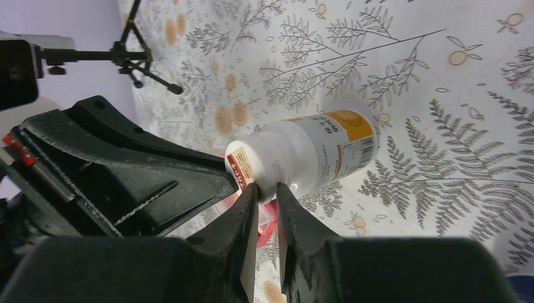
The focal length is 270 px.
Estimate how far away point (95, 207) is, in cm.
16.2
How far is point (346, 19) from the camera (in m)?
0.20
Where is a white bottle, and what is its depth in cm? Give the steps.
Position in the image: (306, 151)
Edge pixels: (286, 120), (317, 188)
Span in pixels = √((317 − 286)² + (188 − 120)²) = 75 px
Physical span ≈ 4.5 cm
Depth = focal length × physical span / span in pixels = 270 × 4.5 / 75 = 16.2 cm
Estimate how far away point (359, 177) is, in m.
0.22
